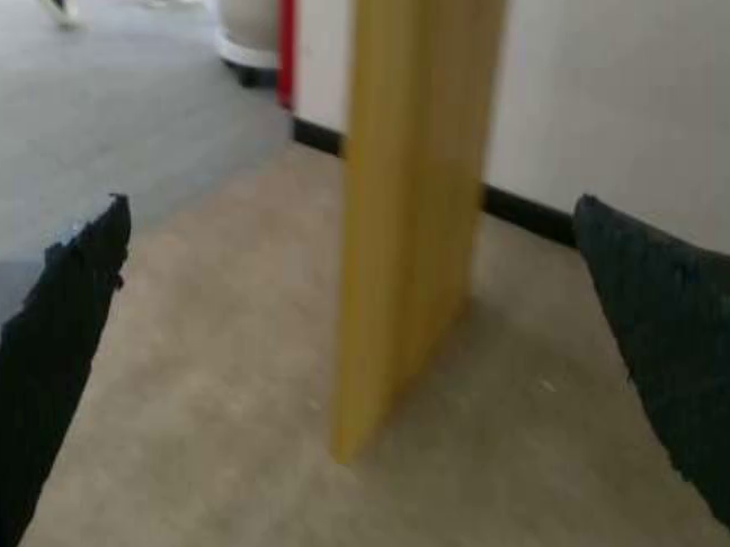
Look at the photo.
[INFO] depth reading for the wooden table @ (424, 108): 26 inches.
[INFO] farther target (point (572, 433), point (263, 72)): Point (263, 72).
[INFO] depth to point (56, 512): 23 inches.
